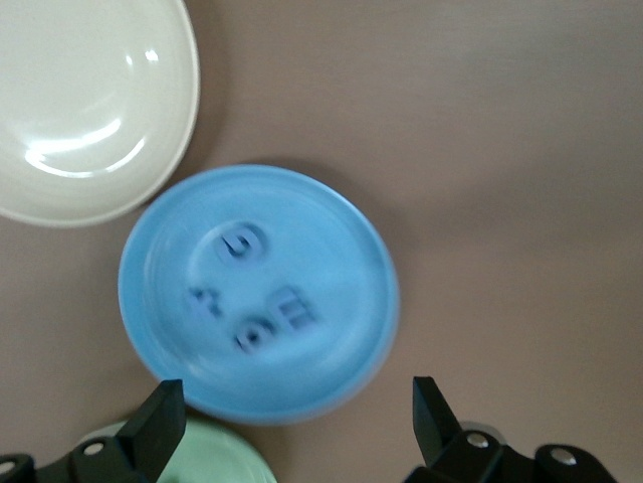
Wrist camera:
In camera coordinates, the blue plate at [342, 253] has a depth of 29.1 centimeters.
The camera is separated from point [428, 320] by 31.4 centimeters.
Going straight from the blue plate at [342, 253] to point [428, 424] covers 17.6 centimeters.
The camera depth at point [104, 426] is 34.5 centimeters.
